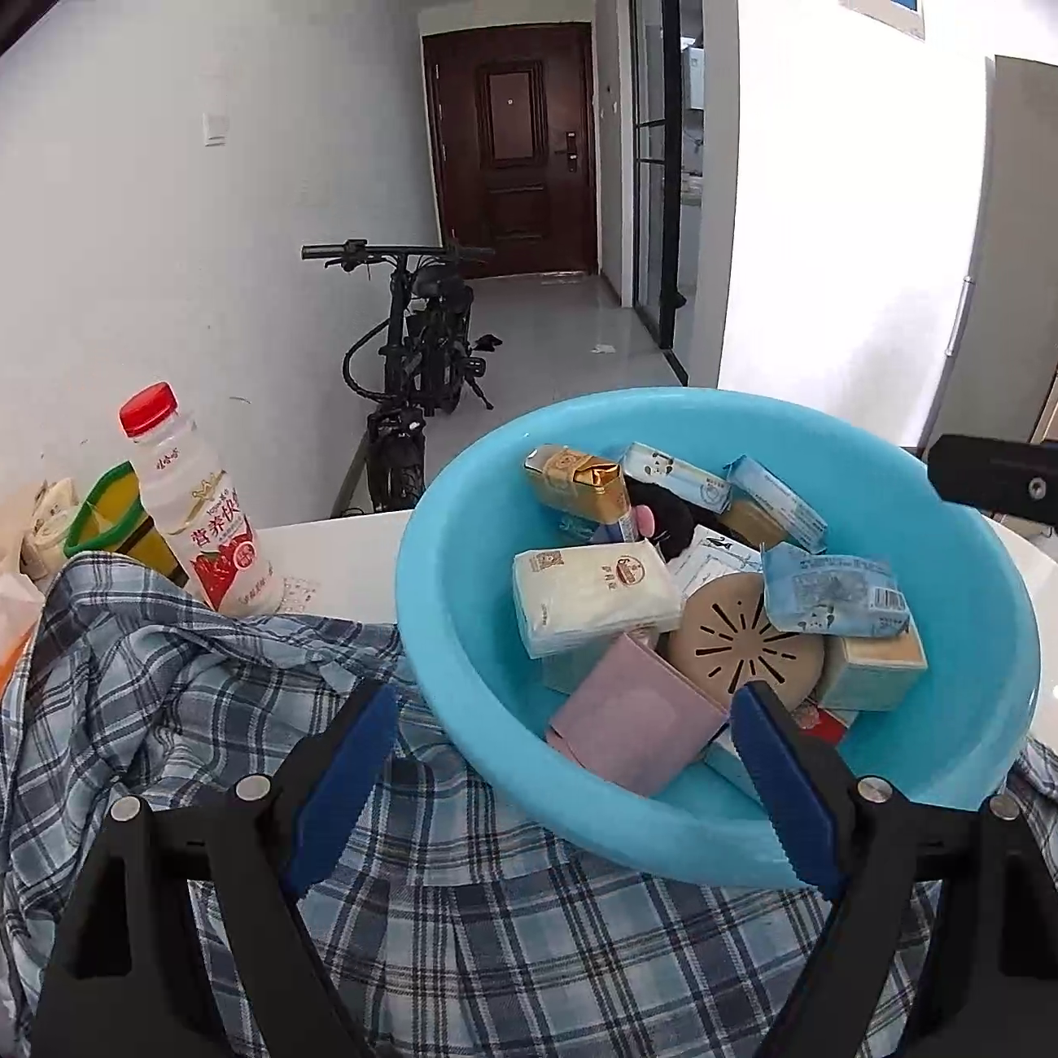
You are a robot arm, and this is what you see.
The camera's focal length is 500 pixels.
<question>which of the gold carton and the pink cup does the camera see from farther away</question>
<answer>Between the pink cup and the gold carton, the one that lies farther from the camera is the gold carton.</answer>
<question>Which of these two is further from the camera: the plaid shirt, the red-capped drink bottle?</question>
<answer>Measured from the camera, the farther of the plaid shirt and the red-capped drink bottle is the red-capped drink bottle.</answer>
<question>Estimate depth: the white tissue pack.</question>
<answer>The distance between the camera and the white tissue pack comes out to 9.1 in.</answer>
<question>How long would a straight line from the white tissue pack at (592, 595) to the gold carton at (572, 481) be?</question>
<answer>The distance separating the white tissue pack and the gold carton is roughly 2.3 in.</answer>
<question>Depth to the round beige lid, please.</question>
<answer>The round beige lid appears at a camera distance of 9.0 in.</answer>
